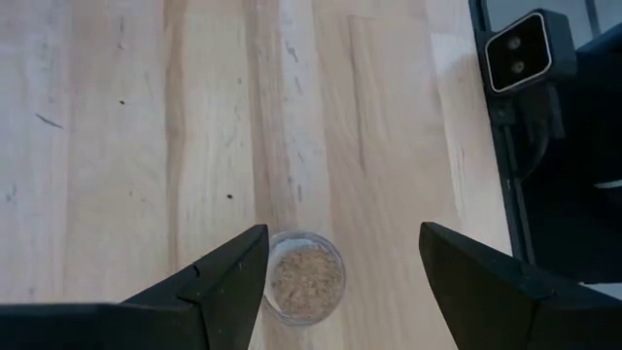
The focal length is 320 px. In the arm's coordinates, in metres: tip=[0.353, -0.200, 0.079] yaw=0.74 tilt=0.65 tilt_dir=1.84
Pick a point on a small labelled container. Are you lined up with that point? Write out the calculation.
Small labelled container: at (305, 276)
Spot straight below the gripper: (317, 235)
Offset right in the picture ≈ -0.005 m
Offset up in the picture ≈ -0.017 m
Picture right, in the arm's axes = (cos(yaw), sin(yaw)) = (cos(0.74), sin(0.74)) = (0.738, 0.674)
Picture up, in the arm's axes = (-sin(yaw), cos(yaw)) = (-0.674, 0.738)
Move = offset right * picture right + offset up * picture up = -0.005 * (0.738, 0.674) + (-0.017) * (-0.674, 0.738) = (0.008, -0.016) m
Goal = tip + move = (0.353, -0.200) + (0.008, -0.016) = (0.361, -0.216) m
Distance to move = sqrt(0.008^2 + (-0.016)^2) = 0.018 m
Lined up (within 0.02 m)? 0.018 < 0.02, so yes
